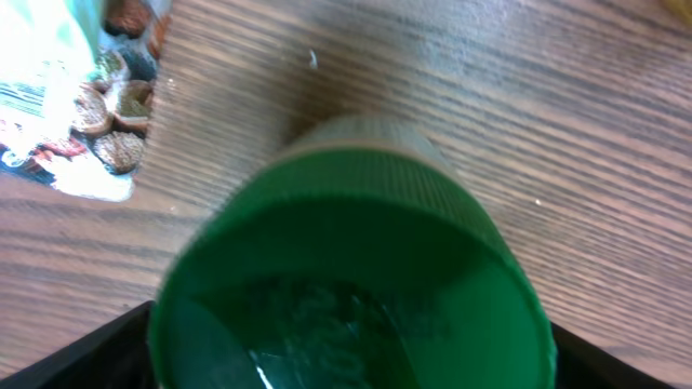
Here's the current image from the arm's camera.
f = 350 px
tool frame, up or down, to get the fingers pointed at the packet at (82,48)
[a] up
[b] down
[a]
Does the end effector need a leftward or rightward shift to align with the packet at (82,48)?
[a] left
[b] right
[a]
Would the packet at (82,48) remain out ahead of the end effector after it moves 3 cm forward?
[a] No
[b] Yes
[a]
